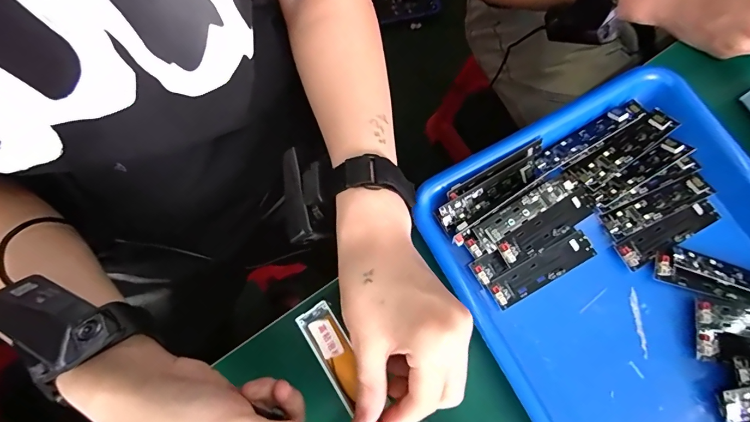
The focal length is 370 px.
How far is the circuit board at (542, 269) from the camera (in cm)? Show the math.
Edges: (493, 296), (589, 240)
True size: about 8.8 cm
Apparent size = sqrt((589 - 493)^2 + (296 - 240)^2) = 111 px
Depth = focal length * true size / apparent size = 370 * 8.8 / 111 = 29.3 cm
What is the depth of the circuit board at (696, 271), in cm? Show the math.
Edges: (654, 259), (749, 288)
True size: about 7.7 cm
Apparent size = sqrt((749 - 654)^2 + (288 - 259)^2) = 99 px
Depth = focal length * true size / apparent size = 370 * 7.7 / 99 = 28.8 cm
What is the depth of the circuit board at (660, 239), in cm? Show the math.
Edges: (622, 259), (713, 206)
True size: about 8.4 cm
Apparent size = sqrt((713 - 622)^2 + (259 - 206)^2) = 105 px
Depth = focal length * true size / apparent size = 370 * 8.4 / 105 = 29.6 cm
